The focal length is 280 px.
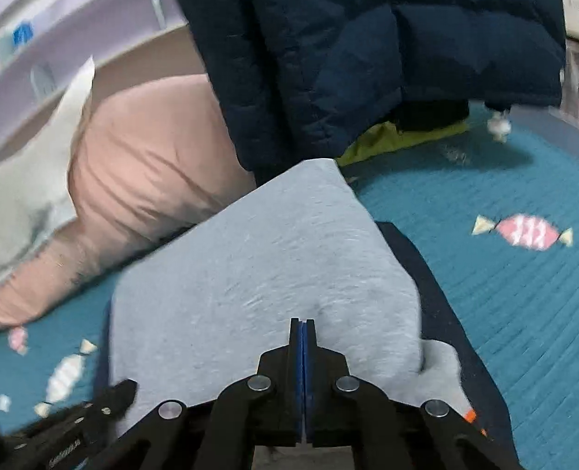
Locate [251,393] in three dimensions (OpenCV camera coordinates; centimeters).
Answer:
(-1.1, 4.4, 7.1)

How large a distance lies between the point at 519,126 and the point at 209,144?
586mm

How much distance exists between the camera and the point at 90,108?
1.193 feet

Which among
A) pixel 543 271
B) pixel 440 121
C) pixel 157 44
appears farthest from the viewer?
pixel 157 44

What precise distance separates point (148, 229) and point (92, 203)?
0.094 m

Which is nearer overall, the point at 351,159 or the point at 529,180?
the point at 529,180

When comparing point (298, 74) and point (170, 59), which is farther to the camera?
point (170, 59)

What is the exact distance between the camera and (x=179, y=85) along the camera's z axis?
367 mm

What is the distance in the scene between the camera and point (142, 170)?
323mm

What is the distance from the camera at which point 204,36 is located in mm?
192

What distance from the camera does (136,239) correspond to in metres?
0.383

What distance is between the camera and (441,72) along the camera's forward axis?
0.259 metres

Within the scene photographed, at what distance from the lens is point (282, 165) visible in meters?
0.300

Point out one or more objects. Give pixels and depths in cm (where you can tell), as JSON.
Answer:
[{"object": "teal quilted bedspread", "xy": [554, 317]}, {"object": "navy puffer jacket", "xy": [370, 40], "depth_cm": 22.0}, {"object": "pink pillow", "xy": [148, 164], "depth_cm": 32.3}, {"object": "light grey garment", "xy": [254, 280]}, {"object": "dark navy garment", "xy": [439, 307]}]

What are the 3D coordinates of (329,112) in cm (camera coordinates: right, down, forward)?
(3.4, -11.0, 23.6)

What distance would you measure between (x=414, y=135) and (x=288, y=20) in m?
0.364

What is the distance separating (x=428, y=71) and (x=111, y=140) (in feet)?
1.360

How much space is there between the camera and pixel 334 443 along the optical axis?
61mm
